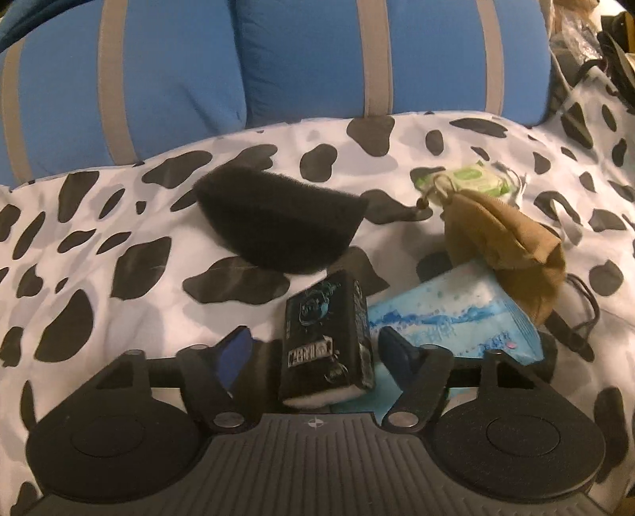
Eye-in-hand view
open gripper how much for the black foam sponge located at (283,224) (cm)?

I'd say 7.2 centimetres.

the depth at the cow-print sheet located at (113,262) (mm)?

Roughly 240 millimetres.

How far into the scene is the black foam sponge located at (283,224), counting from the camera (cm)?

Roughly 19.4 centimetres.

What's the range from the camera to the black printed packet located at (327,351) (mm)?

Its depth is about 143 millimetres.

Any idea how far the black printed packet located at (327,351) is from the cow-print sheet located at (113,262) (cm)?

Close to 22.9 centimetres.

